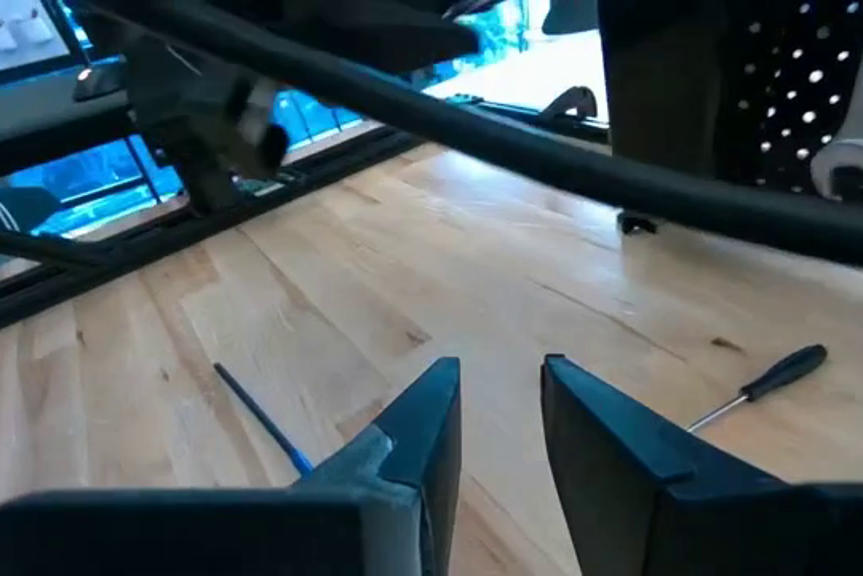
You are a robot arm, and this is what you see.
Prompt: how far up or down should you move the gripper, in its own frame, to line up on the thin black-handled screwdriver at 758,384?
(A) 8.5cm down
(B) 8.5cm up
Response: A

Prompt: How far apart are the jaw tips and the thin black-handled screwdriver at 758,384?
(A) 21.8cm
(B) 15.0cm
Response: A

